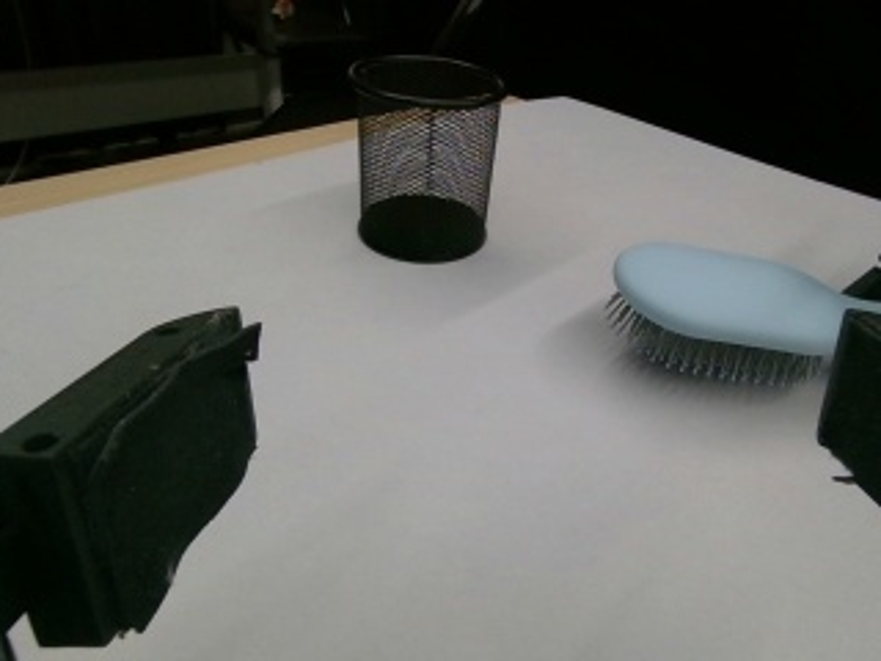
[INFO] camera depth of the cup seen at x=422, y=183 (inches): 13.1
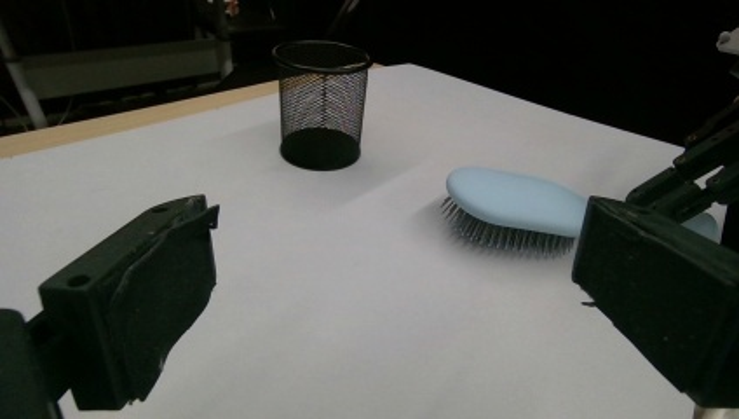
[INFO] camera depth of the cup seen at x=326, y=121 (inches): 13.2
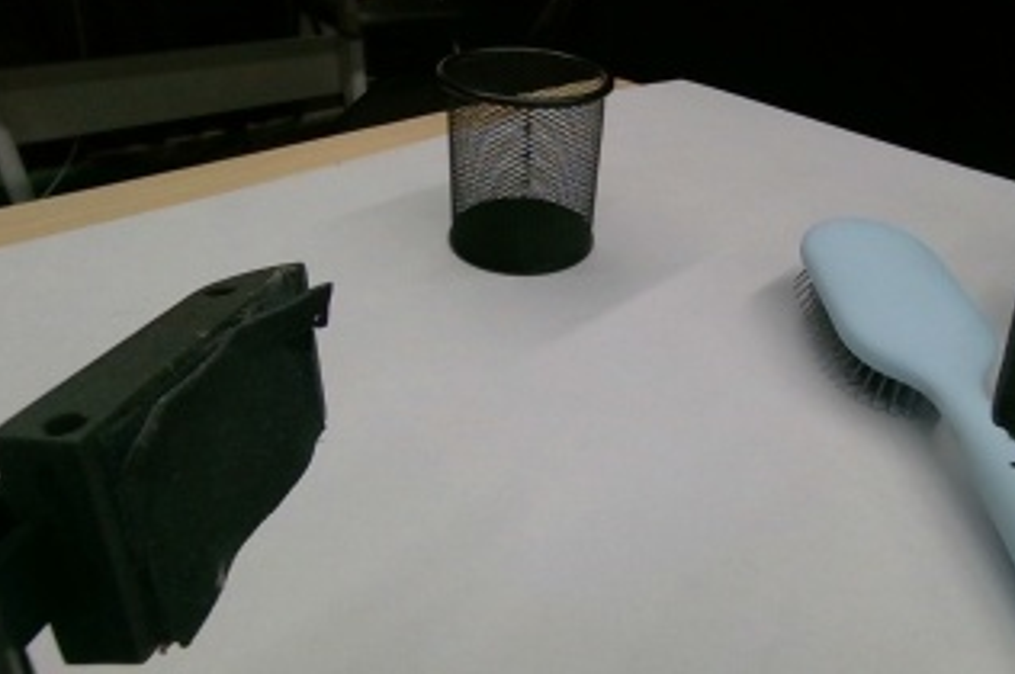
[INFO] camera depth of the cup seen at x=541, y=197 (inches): 13.9
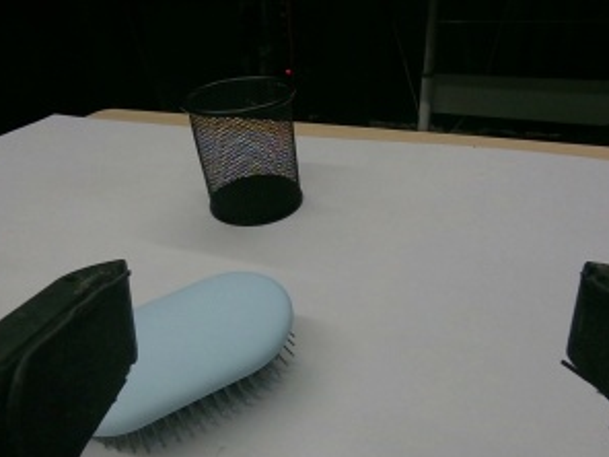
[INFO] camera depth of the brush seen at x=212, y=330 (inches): 8.3
